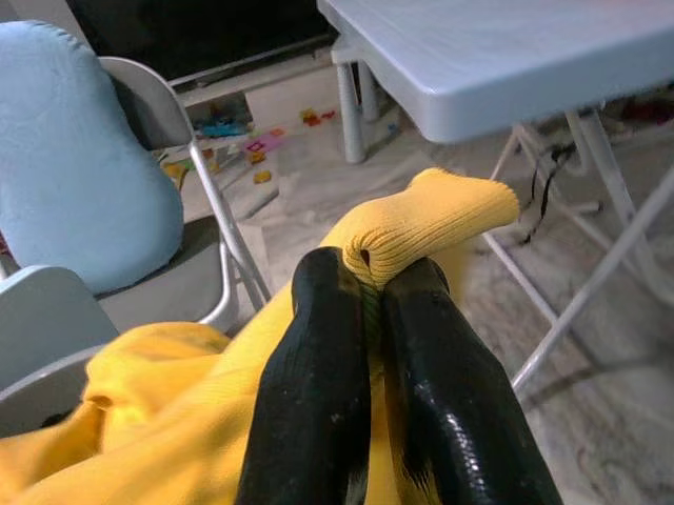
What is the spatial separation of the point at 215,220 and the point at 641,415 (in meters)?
0.885

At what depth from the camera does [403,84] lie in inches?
14.90

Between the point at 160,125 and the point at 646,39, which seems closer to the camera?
the point at 646,39

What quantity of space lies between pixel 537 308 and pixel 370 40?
76.0 cm

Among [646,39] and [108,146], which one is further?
[108,146]

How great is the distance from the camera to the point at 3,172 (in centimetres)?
69.6

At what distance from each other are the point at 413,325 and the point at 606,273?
2.500 feet

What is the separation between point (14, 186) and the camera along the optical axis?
69.9cm

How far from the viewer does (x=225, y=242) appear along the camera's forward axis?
2.594 ft

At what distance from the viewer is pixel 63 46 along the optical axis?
66.5 cm

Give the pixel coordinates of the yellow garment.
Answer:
(158,420)

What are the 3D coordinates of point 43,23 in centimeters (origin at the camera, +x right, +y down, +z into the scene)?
(-47.1, -36.3, 67.2)

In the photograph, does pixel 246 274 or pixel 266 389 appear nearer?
pixel 266 389

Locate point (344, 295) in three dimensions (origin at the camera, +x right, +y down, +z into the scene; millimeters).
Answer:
(1, 7, 72)

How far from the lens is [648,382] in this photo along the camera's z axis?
2.662 ft

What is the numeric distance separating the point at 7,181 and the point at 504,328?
100.5 cm

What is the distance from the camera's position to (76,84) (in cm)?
68.1

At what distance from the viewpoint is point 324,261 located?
8.0 cm
